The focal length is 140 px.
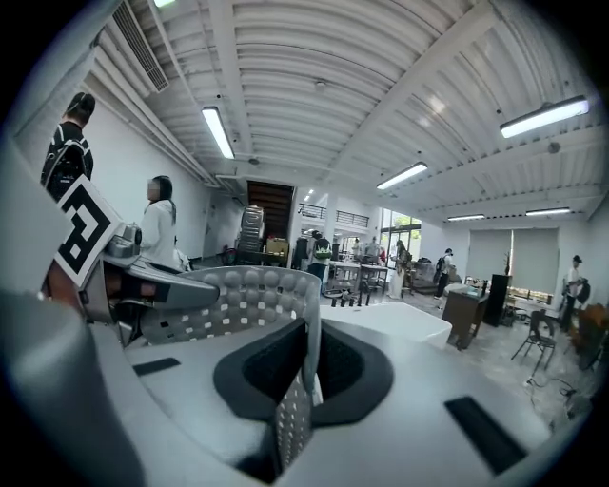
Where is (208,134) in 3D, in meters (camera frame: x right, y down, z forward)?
(-1.683, -1.936, 1.797)

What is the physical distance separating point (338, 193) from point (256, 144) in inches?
88.66

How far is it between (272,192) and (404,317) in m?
3.936

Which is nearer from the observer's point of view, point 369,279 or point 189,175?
point 189,175

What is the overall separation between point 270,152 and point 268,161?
368mm

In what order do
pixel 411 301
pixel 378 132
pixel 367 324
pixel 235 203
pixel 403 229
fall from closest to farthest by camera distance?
1. pixel 367 324
2. pixel 378 132
3. pixel 411 301
4. pixel 235 203
5. pixel 403 229

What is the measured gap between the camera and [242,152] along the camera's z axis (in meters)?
2.302

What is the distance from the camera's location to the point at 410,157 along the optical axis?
1914 millimetres

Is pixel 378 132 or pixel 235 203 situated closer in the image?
pixel 378 132

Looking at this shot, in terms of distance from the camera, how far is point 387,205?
13.012 ft

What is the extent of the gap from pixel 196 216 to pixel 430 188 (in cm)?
597.0

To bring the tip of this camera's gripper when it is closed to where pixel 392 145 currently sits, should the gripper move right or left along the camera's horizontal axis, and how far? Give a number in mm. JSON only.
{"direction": "right", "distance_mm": 1359}

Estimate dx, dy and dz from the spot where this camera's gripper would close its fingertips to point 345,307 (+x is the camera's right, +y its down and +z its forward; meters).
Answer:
(0.396, 0.553, 1.241)

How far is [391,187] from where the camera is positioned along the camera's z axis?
3.154 metres

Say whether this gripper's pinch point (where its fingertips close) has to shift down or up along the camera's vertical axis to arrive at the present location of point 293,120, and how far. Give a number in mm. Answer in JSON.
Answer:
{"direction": "up", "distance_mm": 1866}

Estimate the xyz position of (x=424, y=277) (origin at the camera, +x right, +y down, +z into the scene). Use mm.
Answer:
(4878, 1244, 4897)

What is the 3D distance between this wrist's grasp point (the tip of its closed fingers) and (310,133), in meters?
2.576

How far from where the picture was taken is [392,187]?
314.8 centimetres

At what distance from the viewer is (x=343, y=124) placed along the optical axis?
161.5 cm

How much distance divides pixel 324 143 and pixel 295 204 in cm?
180.0

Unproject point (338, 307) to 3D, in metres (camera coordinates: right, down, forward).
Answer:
(0.310, 0.600, 1.343)

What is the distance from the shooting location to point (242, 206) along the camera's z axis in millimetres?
4421

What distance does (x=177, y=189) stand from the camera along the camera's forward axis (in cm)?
228.2

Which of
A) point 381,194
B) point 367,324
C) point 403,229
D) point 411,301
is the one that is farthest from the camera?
point 403,229

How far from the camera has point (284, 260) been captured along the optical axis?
3344 millimetres

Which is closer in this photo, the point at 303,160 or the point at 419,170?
the point at 419,170

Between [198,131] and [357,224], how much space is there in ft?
17.863
